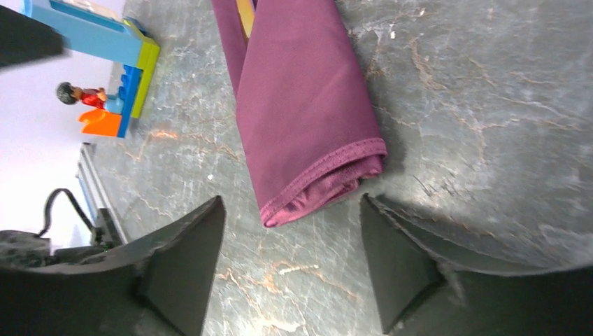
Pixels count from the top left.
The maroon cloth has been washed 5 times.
**Question:** Where along the depth axis is the blue-and-orange toy block located at (127, 93), counting from the camera, in inches?
**Answer:** about 14.4 inches

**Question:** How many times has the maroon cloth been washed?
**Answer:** 5 times

**Question:** Check the photo: how much farther is the spot at pixel (82, 74) than the spot at pixel (173, 99), in inches?
**Answer:** about 8.5 inches

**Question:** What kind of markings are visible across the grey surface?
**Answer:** Pale scratches and speckles

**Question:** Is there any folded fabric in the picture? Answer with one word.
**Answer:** Yes

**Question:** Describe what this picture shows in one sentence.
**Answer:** A folded maroon cloth lies on a worn grey surface between dark gripper fingers, with colourful toy blocks at the upper left.

